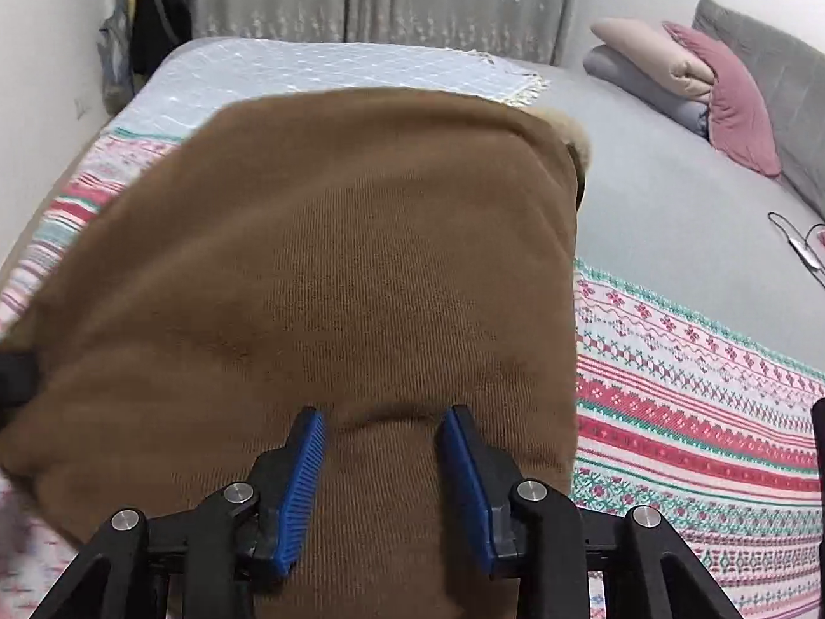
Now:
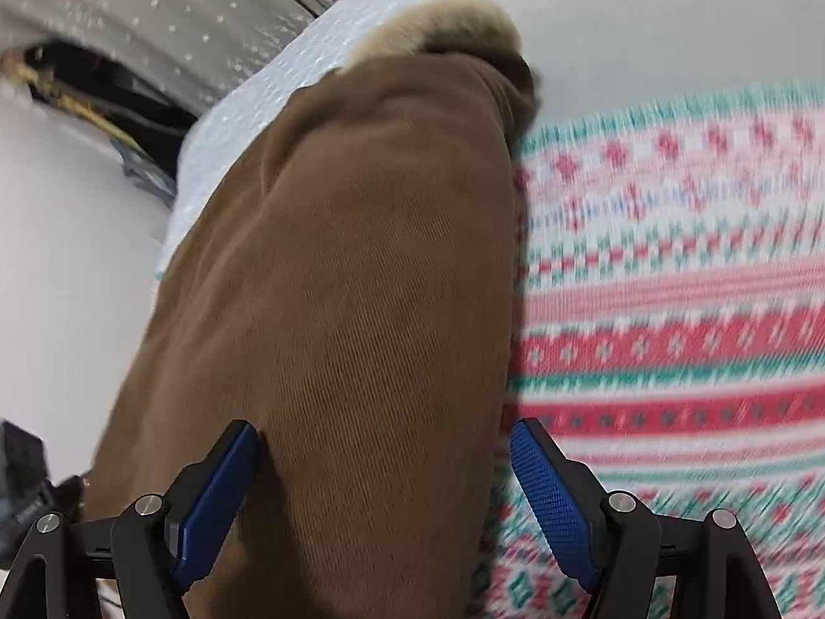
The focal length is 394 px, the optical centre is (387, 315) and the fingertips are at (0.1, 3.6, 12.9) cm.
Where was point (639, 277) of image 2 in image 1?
[618, 365]
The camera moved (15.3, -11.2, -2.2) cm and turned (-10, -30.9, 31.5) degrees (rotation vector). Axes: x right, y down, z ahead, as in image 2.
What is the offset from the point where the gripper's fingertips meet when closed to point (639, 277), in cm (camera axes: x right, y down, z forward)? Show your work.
Match in image 1: (618, 365)
Lens distortion: too large to triangulate
Estimated depth ≈ 15.4 cm
Right of the camera ≈ 11.6 cm
Down from the camera ≈ -1.8 cm
Offset = (right, down, depth) − fingertips = (11.6, -1.8, 15.4) − (0.1, 3.6, 12.9) = (11.5, -5.4, 2.5) cm
Is that point where the fingertips would close? no
